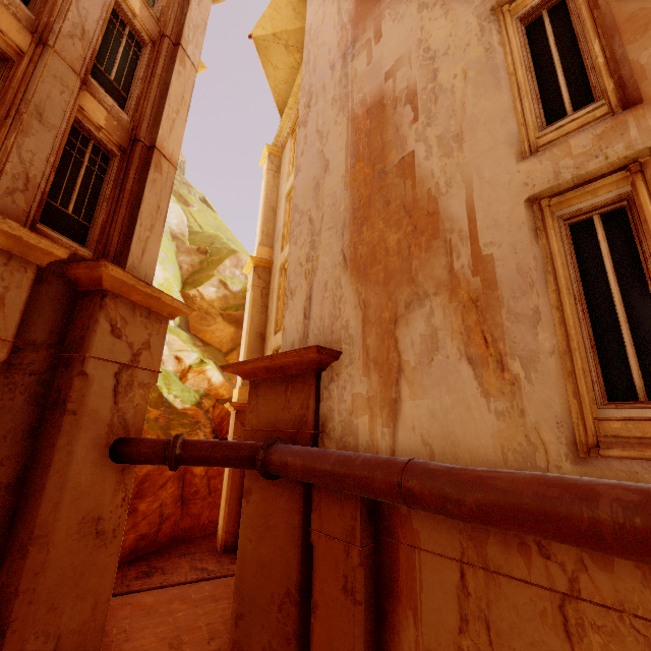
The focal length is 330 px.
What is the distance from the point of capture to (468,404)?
169 inches

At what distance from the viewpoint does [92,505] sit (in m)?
6.16

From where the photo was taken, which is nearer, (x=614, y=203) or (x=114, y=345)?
(x=614, y=203)

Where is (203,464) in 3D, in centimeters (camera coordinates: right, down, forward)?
(-245, 280, 656)

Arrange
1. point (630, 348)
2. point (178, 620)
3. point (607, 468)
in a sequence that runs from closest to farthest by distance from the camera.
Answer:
point (607, 468) → point (630, 348) → point (178, 620)

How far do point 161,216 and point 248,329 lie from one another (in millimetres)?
7032

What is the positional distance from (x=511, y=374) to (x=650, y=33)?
4283mm

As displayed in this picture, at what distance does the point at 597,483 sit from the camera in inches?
97.0

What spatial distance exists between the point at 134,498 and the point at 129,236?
30.9 ft

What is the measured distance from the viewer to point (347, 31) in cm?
888

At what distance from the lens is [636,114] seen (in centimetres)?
370

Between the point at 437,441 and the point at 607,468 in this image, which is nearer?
the point at 607,468

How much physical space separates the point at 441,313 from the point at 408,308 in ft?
1.99

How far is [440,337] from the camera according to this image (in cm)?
479

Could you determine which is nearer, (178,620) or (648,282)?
(648,282)

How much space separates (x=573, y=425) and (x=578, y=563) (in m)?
1.29

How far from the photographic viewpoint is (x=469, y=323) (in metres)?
4.52

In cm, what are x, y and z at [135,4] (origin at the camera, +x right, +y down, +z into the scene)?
(-498, -843, 855)

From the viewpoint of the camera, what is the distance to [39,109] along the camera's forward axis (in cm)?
601

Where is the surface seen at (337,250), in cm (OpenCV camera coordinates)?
(25, -160, 698)

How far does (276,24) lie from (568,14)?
39.8 ft

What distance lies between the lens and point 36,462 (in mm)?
5734

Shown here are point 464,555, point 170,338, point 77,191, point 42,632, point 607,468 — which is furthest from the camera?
point 170,338
